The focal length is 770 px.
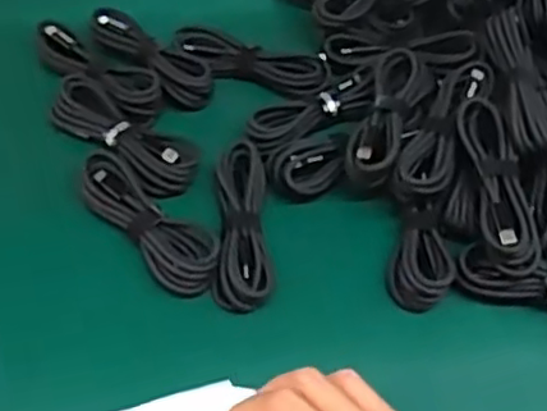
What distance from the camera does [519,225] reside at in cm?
44.3

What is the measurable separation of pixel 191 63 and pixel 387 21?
15.0 cm

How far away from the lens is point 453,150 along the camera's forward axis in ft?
1.581

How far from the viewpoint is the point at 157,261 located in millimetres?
452

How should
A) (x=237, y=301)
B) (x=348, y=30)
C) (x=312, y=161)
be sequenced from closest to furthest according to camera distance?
(x=237, y=301) → (x=312, y=161) → (x=348, y=30)

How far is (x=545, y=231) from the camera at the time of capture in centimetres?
47.0

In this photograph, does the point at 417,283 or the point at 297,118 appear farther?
the point at 297,118

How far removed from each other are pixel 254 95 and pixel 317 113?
2.10 inches

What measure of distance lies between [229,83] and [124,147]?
9.7 cm

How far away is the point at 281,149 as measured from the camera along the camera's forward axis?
1.629ft

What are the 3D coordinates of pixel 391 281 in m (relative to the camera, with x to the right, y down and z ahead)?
(0.069, 0.044, 0.455)

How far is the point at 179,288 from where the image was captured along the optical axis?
0.447 meters

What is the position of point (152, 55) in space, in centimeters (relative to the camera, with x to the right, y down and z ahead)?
(-8.4, -10.3, 53.2)

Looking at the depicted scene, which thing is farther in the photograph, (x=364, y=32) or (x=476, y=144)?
(x=364, y=32)

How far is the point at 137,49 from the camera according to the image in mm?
538

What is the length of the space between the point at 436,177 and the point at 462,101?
5.2cm

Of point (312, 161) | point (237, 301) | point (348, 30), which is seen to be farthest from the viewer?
point (348, 30)

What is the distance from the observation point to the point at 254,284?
0.440 meters

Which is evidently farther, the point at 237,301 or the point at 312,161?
the point at 312,161

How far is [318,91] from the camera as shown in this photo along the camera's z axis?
1.750ft

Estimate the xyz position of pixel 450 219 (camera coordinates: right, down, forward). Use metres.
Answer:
(0.107, 0.009, 0.470)

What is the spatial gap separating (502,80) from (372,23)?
4.51 inches

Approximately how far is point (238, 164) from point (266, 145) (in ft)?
0.073
